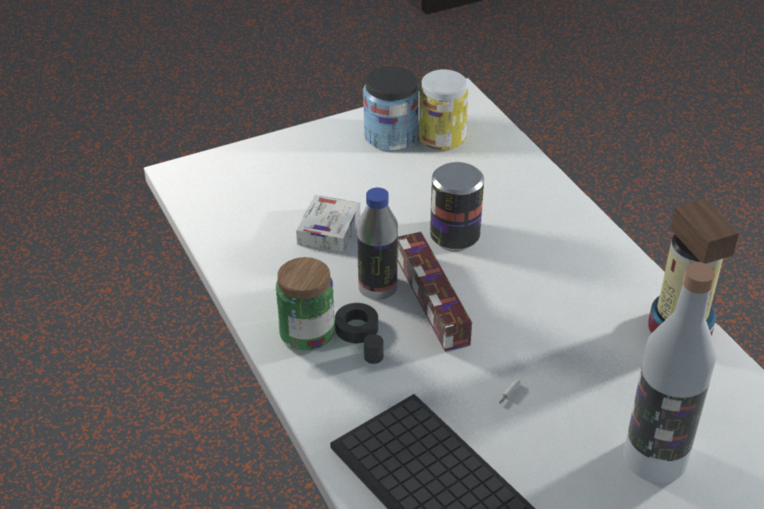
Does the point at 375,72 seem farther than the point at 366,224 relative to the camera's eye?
Yes

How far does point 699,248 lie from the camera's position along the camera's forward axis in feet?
4.664

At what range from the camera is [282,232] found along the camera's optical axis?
1.714 metres

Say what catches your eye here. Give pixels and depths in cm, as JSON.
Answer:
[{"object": "jar", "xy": [305, 303], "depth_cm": 147.0}]

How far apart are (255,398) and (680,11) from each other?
1.954 m

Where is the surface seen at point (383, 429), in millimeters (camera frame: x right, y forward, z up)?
(1, 1409, -212)

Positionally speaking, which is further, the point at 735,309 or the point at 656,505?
the point at 735,309

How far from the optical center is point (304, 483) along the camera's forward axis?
219.3 centimetres

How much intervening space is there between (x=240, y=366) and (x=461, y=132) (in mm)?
828

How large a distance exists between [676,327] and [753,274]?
149.6 centimetres

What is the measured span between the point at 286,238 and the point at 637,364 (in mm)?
537

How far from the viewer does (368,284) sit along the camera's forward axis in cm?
159.0

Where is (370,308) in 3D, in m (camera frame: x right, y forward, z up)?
(-0.016, 1.564, -0.074)

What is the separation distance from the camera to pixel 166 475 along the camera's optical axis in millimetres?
2208

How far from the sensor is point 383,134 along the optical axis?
184.3 centimetres

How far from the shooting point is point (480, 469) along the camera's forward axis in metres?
1.362

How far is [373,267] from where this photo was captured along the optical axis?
1.567 meters

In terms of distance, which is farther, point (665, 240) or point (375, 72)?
point (665, 240)
